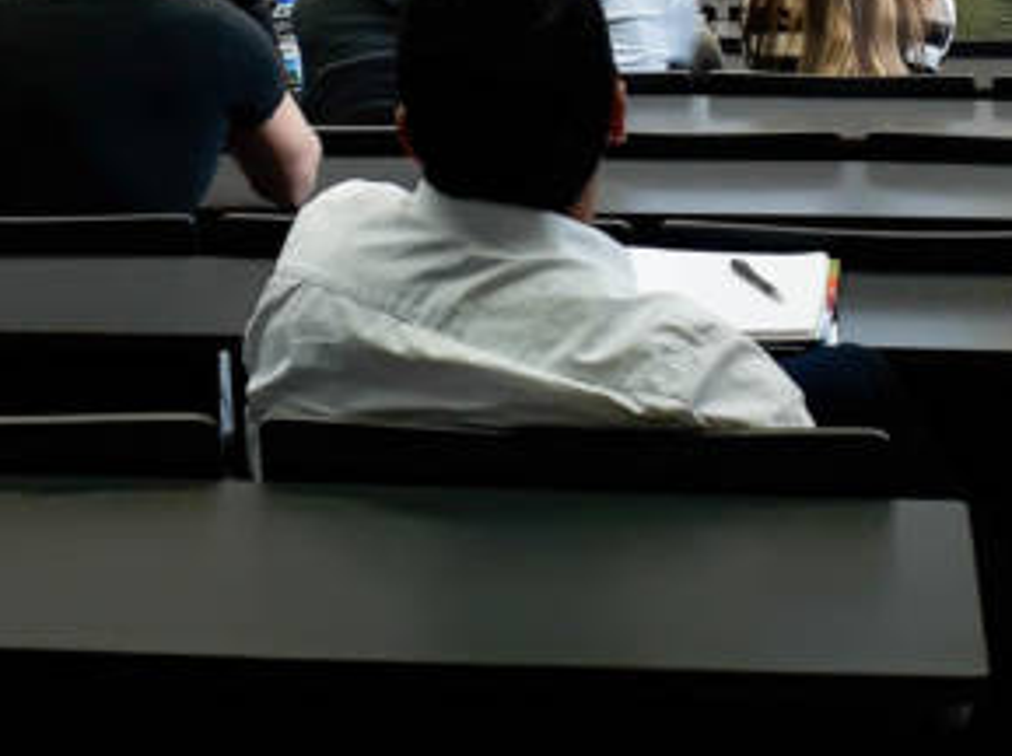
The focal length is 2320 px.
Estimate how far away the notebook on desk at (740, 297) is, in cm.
249.6
